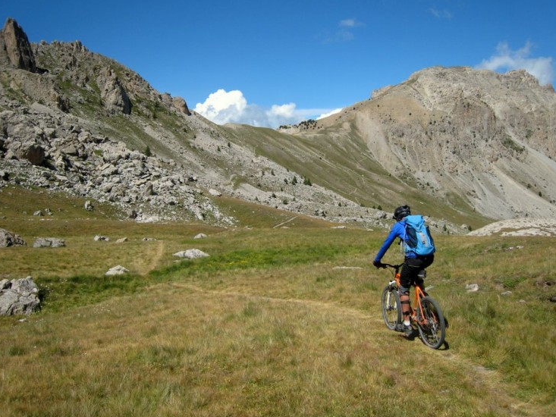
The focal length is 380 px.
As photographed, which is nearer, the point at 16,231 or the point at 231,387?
the point at 231,387

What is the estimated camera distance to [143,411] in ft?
23.9

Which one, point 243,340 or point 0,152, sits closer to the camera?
point 243,340

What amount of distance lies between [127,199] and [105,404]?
73.2 m

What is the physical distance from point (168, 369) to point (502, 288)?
14.5 metres

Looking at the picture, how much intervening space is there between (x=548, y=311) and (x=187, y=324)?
39.9 ft

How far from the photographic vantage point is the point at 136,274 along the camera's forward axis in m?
32.2

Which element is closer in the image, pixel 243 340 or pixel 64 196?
pixel 243 340

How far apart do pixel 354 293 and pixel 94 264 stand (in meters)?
25.2

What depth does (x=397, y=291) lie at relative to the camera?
39.2 feet

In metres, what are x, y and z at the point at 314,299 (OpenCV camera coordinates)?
(1.83, 4.54, 19.13)

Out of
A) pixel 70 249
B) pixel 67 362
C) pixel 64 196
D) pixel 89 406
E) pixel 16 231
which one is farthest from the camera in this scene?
pixel 64 196

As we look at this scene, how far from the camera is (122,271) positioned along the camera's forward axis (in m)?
32.1

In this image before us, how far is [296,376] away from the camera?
28.4ft

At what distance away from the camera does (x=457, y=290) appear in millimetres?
17900

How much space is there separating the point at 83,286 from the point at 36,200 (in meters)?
46.1

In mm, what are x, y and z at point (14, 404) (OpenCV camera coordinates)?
(-5107, 3806, 7499)

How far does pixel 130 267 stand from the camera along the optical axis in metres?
34.7

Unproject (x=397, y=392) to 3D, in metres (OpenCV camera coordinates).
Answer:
(2.44, 3.77, 7.84)

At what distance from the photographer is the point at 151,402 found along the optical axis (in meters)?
7.55

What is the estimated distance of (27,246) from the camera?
39438 millimetres

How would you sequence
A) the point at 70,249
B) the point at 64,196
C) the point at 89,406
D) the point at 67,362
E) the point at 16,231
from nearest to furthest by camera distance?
the point at 89,406 < the point at 67,362 < the point at 70,249 < the point at 16,231 < the point at 64,196

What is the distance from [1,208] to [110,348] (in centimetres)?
6045
